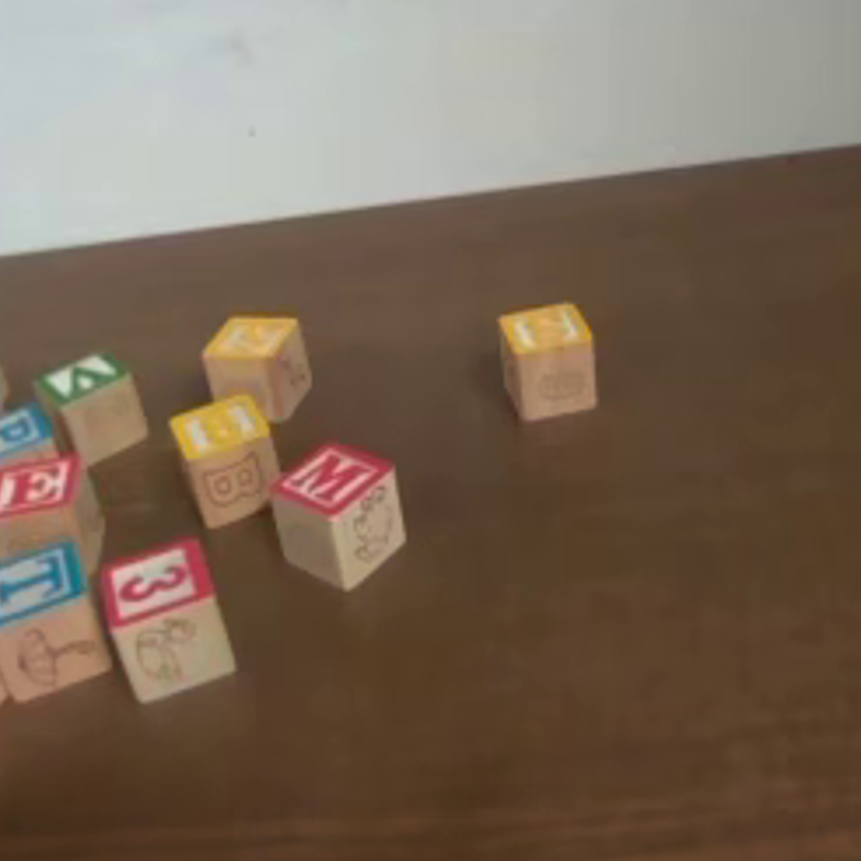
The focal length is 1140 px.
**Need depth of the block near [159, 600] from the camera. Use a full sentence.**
In this image, the depth of the block near [159, 600] is roughly 32.7 cm.

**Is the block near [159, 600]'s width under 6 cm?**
Yes

